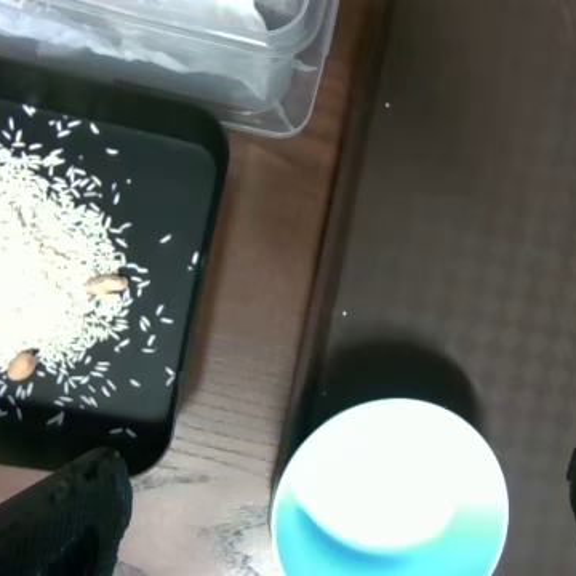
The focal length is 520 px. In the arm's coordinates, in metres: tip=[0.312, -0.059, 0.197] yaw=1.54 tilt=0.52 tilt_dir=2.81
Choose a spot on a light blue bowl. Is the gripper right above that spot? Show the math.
Light blue bowl: pixel (391, 506)
Going straight down, the gripper lands at: (284, 362)
Error right in the image ~ 0.061 m
Error up in the image ~ -0.081 m
Image right, in the arm's axes = (cos(yaw), sin(yaw)) = (cos(1.54), sin(1.54)) = (0.031, 1.000)
Image up, in the arm's axes = (-sin(yaw), cos(yaw)) = (-1.000, 0.031)
Move = error right * image right + error up * image up = 0.061 * (0.031, 1.000) + (-0.081) * (-1.000, 0.031) = (0.083, 0.058) m
Target = tip + move = (0.312, -0.059) + (0.083, 0.058) = (0.395, -0.001) m
Distance to move = sqrt(0.083**2 + 0.058**2) = 0.101 m
Lined up (within 0.02 m)? 0.101 >= 0.02, so no
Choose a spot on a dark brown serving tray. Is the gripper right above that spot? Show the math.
Dark brown serving tray: pixel (504, 255)
Going straight down, the gripper lands at: (284, 362)
Error right in the image ~ 0.132 m
Error up in the image ~ 0.065 m
Image right, in the arm's axes = (cos(yaw), sin(yaw)) = (cos(1.54), sin(1.54)) = (0.031, 1.000)
Image up, in the arm's axes = (-sin(yaw), cos(yaw)) = (-1.000, 0.031)
Move = error right * image right + error up * image up = 0.132 * (0.031, 1.000) + 0.065 * (-1.000, 0.031) = (-0.061, 0.134) m
Target = tip + move = (0.312, -0.059) + (-0.061, 0.134) = (0.251, 0.075) m
Distance to move = sqrt((-0.061)**2 + 0.134**2) = 0.147 m
Lined up (within 0.02 m)? 0.147 >= 0.02, so no
